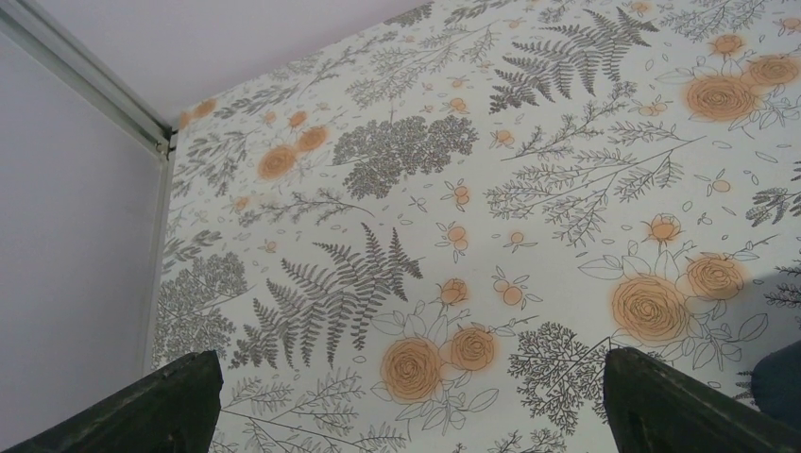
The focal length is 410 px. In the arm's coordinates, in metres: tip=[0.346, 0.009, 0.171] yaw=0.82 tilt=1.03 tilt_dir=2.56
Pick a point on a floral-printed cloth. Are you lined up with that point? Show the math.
Floral-printed cloth: at (487, 197)
Where the gripper would land if it went straight down: (489, 438)
Gap right in the picture ≈ 0.017 m
Gap up in the picture ≈ 0.159 m
Picture right, in the arm's axes = (cos(yaw), sin(yaw)) = (cos(0.82), sin(0.82)) = (0.682, 0.731)
Picture up, in the arm's axes = (-sin(yaw), cos(yaw)) = (-0.731, 0.682)
Move = gap right × picture right + gap up × picture up = 0.017 × (0.682, 0.731) + 0.159 × (-0.731, 0.682) = (-0.105, 0.121) m
Goal = tip + move = (0.346, 0.009) + (-0.105, 0.121) = (0.241, 0.130) m
Distance to move = √((-0.105)² + 0.121²) = 0.160 m
Lined up (within 0.02 m)? 0.160 ≥ 0.02, so no
